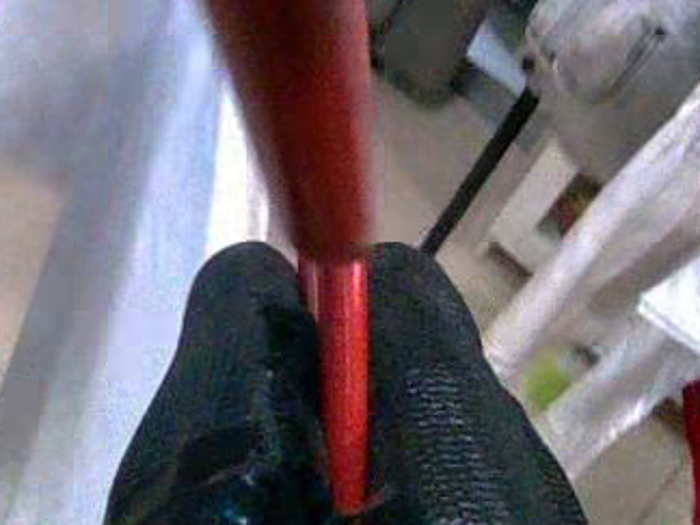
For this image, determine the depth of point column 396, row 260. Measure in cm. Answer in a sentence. Point column 396, row 260 appears at a camera distance of 8.2 cm.
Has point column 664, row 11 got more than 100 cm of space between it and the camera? No.
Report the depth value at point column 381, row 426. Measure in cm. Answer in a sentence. The range from the camera to point column 381, row 426 is 6.9 cm.
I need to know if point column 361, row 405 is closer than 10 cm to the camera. Yes.
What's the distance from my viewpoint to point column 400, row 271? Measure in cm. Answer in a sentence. From the lens, point column 400, row 271 is about 8.0 cm away.
